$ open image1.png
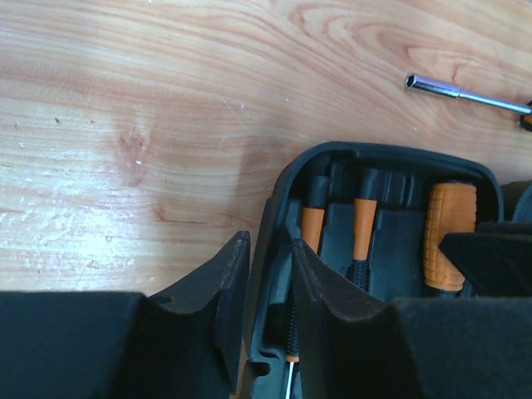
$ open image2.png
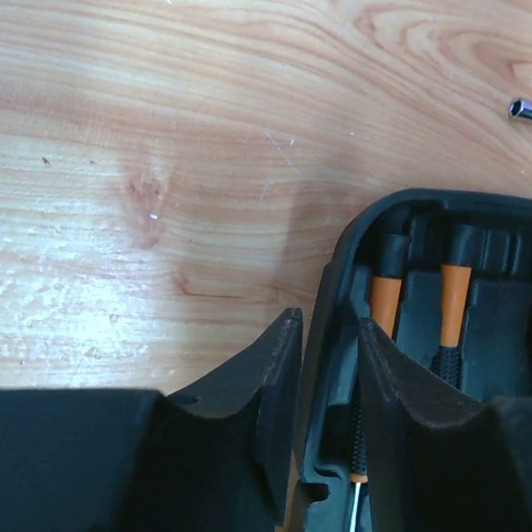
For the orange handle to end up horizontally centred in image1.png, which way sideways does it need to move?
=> left
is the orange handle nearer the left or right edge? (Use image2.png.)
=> right
